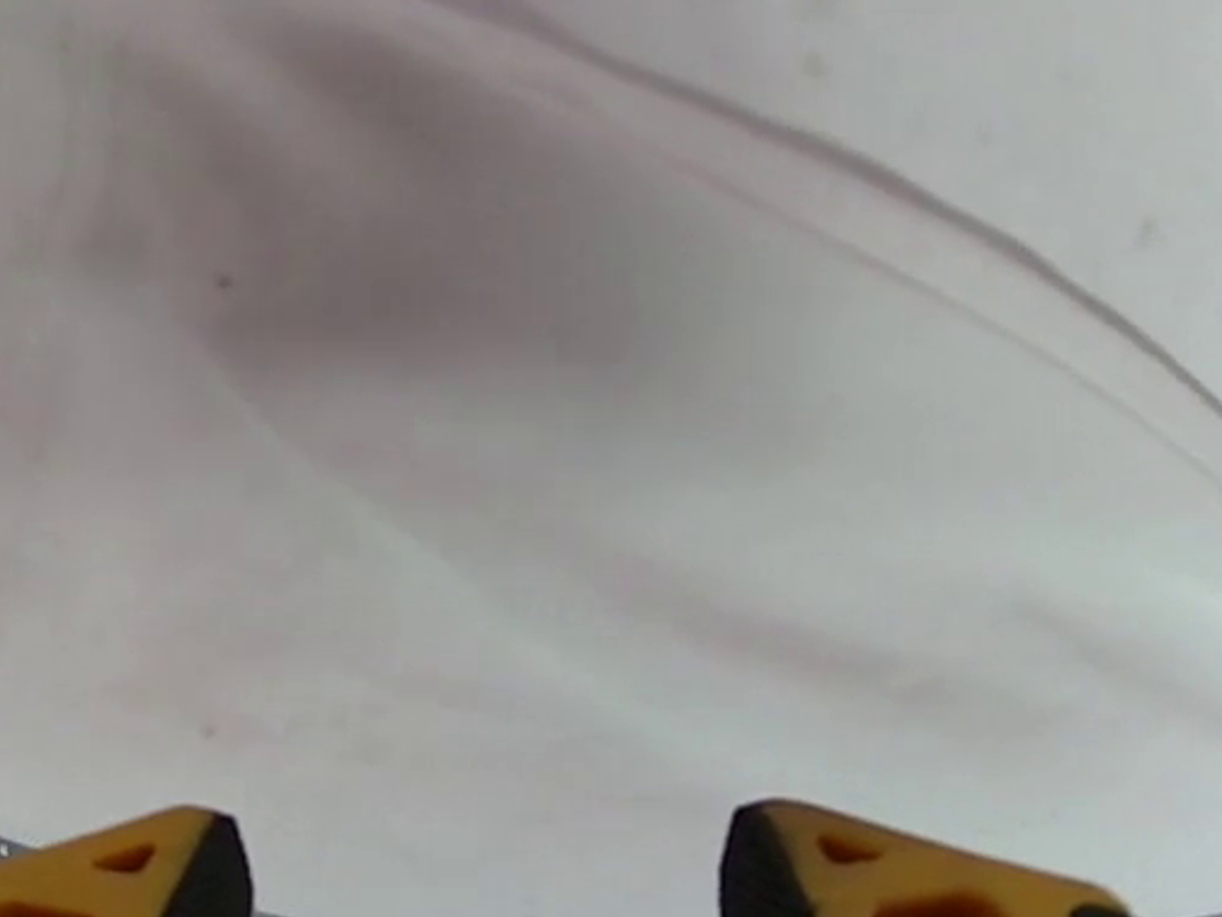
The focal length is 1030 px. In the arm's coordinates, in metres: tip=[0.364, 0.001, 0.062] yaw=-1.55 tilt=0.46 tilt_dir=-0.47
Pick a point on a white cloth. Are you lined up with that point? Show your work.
White cloth: at (891, 362)
Going straight down, the gripper lands at: (414, 652)
Error right in the picture ≈ 0.079 m
Error up in the picture ≈ 0.041 m
Picture right, in the arm's axes = (cos(yaw), sin(yaw)) = (cos(-1.55), sin(-1.55)) = (0.021, -1.000)
Picture up, in the arm's axes = (-sin(yaw), cos(yaw)) = (1.000, 0.021)
Move = error right × picture right + error up × picture up = 0.079 × (0.021, -1.000) + 0.041 × (1.000, 0.021) = (0.043, -0.078) m
Goal = tip + move = (0.364, 0.001) + (0.043, -0.078) = (0.407, -0.077) m
Distance to move = √(0.043² + (-0.078)²) = 0.089 m
Lined up (within 0.02 m)? 0.089 ≥ 0.02, so no
